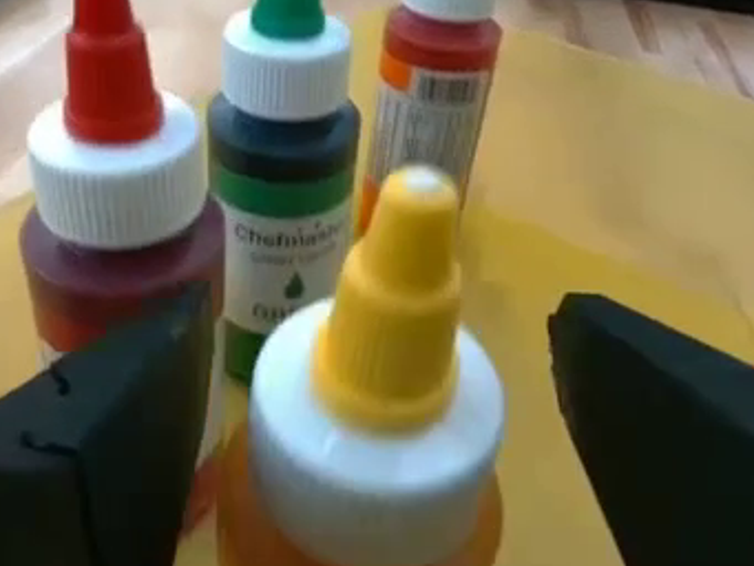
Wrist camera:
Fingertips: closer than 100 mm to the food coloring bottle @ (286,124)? Yes.
